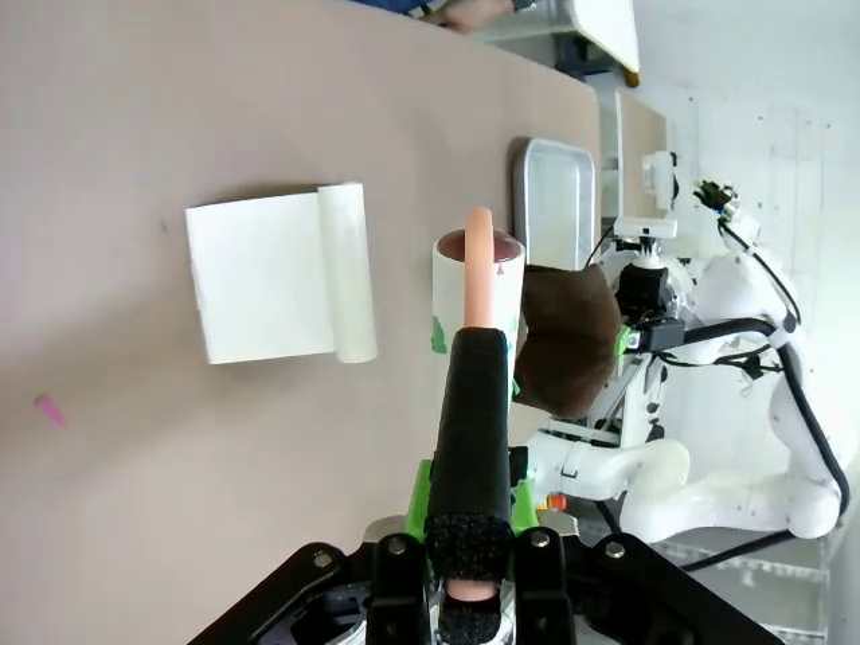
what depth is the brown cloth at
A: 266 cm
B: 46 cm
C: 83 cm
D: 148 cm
B
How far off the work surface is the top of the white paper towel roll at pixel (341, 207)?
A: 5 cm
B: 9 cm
B
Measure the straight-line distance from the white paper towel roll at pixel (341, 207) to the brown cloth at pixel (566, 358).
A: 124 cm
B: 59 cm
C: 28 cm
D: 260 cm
C
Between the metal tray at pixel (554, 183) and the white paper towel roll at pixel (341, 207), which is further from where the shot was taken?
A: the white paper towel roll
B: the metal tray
B
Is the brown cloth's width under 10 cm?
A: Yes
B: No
A
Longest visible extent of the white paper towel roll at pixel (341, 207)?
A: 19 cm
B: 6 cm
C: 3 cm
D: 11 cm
D
